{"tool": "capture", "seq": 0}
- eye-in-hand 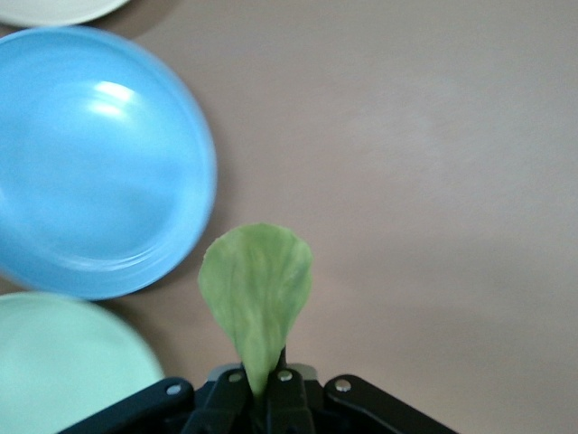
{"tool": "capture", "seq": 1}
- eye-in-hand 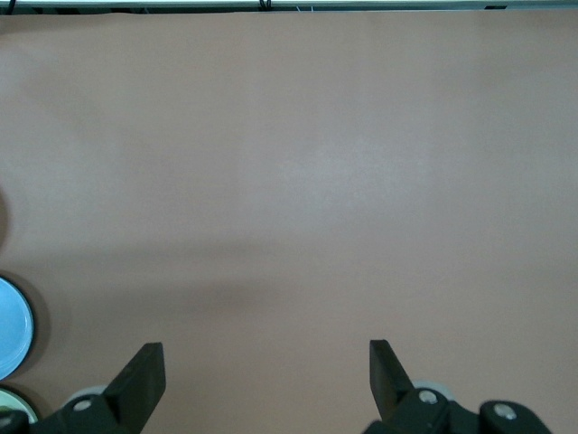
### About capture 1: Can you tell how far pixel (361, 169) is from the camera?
Measured from the camera, pixel (361, 169) is 616 millimeters away.

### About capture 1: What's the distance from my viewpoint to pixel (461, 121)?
The distance between the lens and pixel (461, 121) is 614 millimeters.

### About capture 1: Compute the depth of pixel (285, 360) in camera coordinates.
The depth of pixel (285, 360) is 632 millimeters.

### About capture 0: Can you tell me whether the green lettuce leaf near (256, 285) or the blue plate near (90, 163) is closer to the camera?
When the green lettuce leaf near (256, 285) and the blue plate near (90, 163) are compared by distance to the camera, the closer is the green lettuce leaf.

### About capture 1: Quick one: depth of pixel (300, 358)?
The z-distance from the camera to pixel (300, 358) is 632 millimeters.

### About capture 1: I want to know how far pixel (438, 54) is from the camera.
Along the camera's viewing axis, pixel (438, 54) is 607 millimeters out.

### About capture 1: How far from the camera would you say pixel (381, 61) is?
From the lens, pixel (381, 61) is about 606 millimeters away.

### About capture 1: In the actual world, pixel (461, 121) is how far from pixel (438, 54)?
From pixel (461, 121) to pixel (438, 54) it is 125 millimeters.

